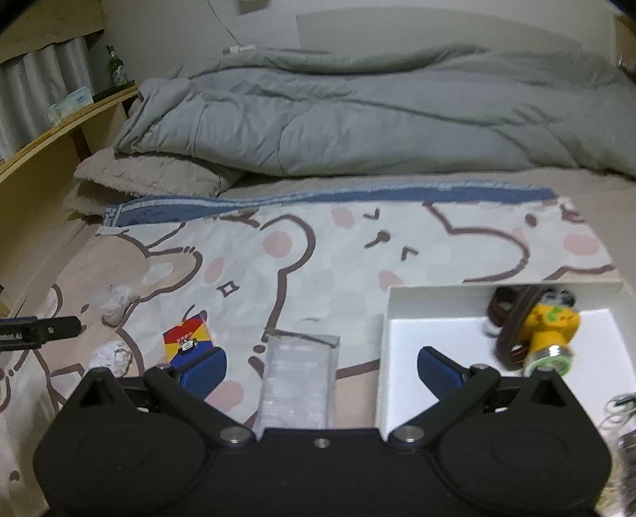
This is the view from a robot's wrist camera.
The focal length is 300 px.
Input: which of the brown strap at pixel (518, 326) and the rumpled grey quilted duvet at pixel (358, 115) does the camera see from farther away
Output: The rumpled grey quilted duvet
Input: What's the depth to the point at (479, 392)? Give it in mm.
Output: Approximately 70 mm
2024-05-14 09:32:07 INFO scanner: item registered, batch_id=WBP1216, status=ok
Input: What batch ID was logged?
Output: The logged batch ID was WBP1216.
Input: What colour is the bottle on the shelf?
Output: Dark green
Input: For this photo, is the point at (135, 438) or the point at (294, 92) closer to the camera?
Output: The point at (135, 438)
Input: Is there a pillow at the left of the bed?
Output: Yes, there is
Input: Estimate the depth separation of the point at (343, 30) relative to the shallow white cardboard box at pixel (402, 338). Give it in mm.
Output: Approximately 476 mm
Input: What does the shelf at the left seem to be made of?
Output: Wood
